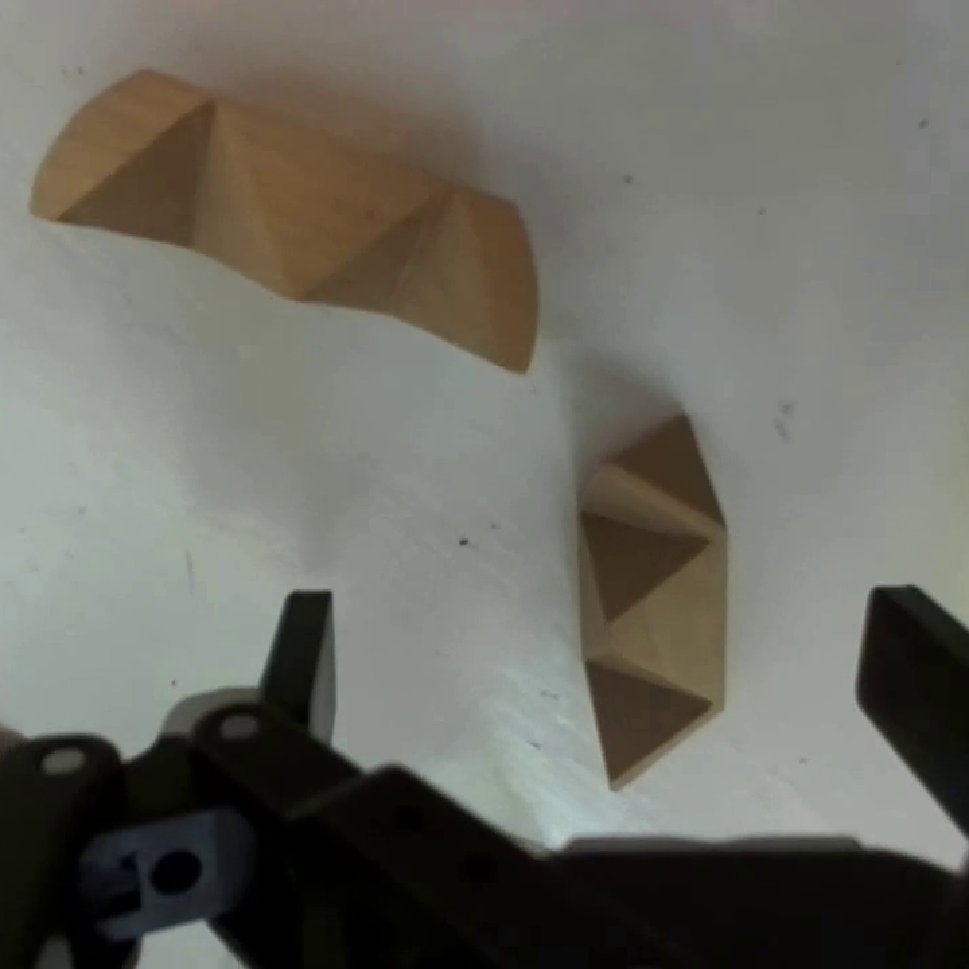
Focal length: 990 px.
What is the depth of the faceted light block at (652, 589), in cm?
17.0
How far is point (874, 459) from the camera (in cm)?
17.8
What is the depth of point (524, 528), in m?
0.177
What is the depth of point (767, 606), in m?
0.186
